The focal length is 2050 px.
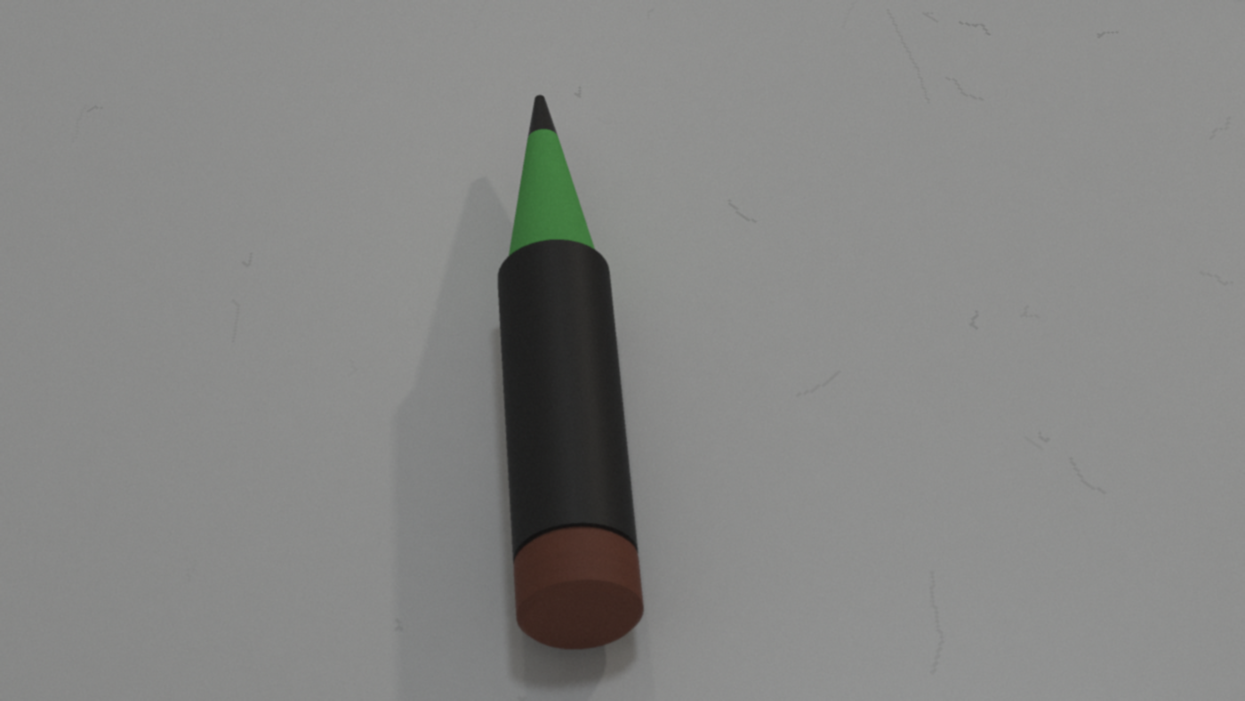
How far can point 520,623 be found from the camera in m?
0.279

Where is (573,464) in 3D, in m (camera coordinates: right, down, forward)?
(-0.007, 0.016, 0.285)

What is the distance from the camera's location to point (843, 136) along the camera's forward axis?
13.62 inches

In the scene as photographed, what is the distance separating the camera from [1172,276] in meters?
0.324

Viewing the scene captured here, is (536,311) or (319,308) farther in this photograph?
(319,308)

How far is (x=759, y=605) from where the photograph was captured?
290mm

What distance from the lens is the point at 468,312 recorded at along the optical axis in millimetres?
325

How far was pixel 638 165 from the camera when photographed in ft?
1.127

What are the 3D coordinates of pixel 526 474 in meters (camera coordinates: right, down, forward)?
(-0.014, 0.017, 0.287)

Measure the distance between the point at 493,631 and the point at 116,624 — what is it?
0.054m

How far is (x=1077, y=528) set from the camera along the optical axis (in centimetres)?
29.6

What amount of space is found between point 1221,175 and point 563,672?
0.140 m

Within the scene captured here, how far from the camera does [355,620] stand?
0.291m

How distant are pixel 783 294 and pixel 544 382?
0.050 m

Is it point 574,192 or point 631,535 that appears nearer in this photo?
point 631,535

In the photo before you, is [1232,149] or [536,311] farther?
[1232,149]

